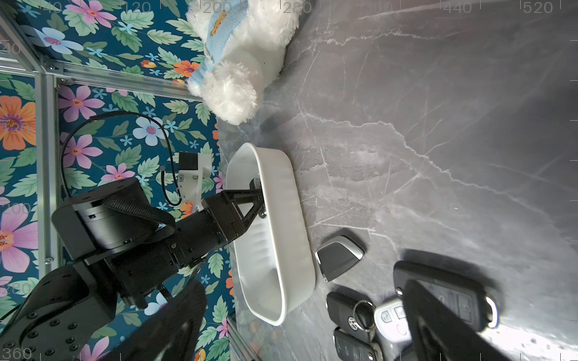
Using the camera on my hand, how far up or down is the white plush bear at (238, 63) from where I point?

up 9.3 centimeters

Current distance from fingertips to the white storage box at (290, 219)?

18.7 centimeters

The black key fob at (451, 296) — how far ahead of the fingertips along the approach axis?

3.4 centimeters

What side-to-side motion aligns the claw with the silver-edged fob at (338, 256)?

right 5.0 centimeters

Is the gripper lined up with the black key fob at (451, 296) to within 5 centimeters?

no

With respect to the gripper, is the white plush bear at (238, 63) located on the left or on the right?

left

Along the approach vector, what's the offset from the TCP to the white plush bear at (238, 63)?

19.3 centimeters

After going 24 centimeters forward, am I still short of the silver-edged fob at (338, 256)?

no

